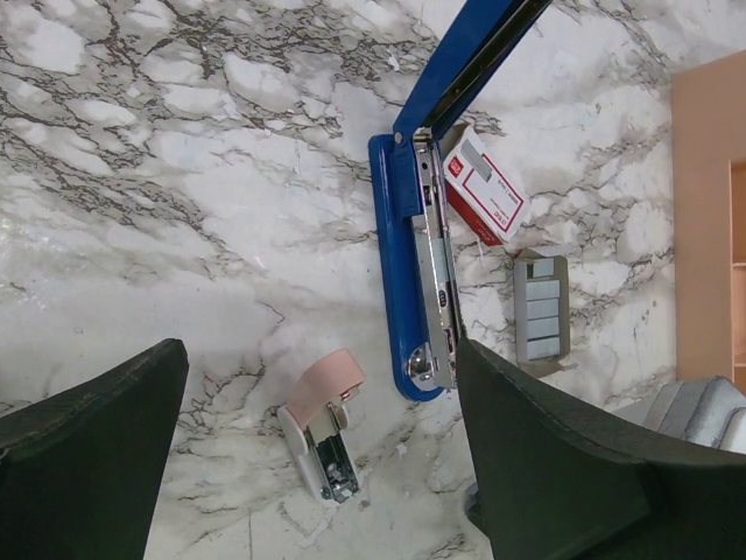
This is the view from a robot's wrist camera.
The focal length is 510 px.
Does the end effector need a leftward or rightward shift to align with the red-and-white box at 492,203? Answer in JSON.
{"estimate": "right"}

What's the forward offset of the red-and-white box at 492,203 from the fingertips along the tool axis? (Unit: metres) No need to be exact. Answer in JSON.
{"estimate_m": 0.15}

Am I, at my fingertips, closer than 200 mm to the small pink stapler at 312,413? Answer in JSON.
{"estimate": true}

